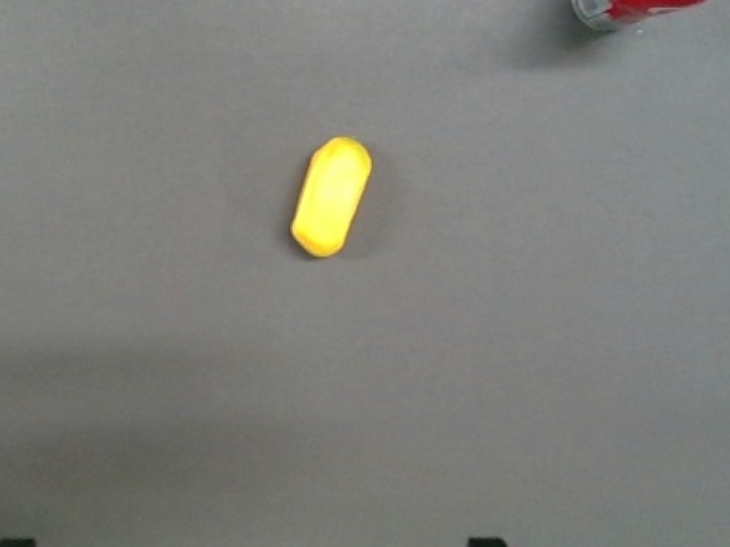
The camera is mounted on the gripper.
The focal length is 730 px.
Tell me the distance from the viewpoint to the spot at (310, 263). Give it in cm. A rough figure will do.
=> 54
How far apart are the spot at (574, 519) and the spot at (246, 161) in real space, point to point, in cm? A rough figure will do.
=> 39
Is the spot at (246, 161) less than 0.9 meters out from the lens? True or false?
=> True.
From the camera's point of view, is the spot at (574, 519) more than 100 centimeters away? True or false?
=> False.
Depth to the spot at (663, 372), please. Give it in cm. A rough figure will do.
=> 59
